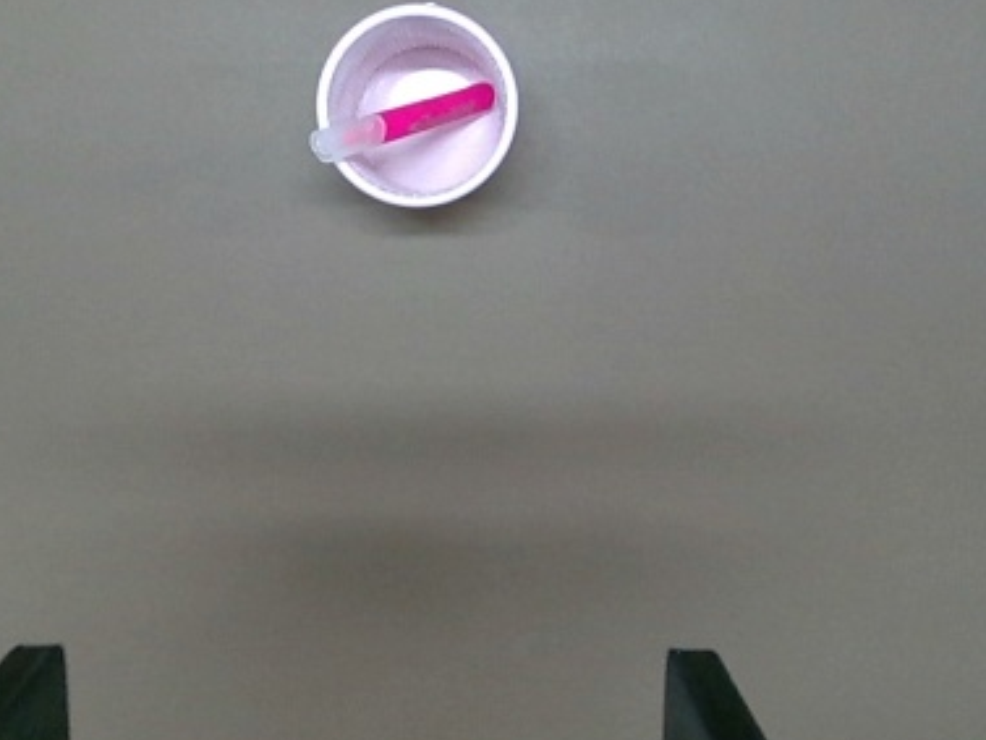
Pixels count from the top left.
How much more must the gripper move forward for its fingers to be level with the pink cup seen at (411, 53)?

roughly 0.367 m

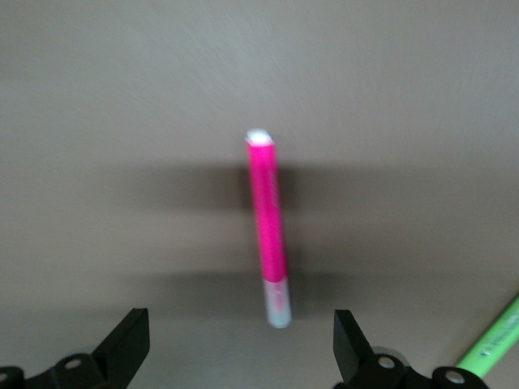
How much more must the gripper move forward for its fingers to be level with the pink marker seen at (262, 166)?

roughly 0.032 m

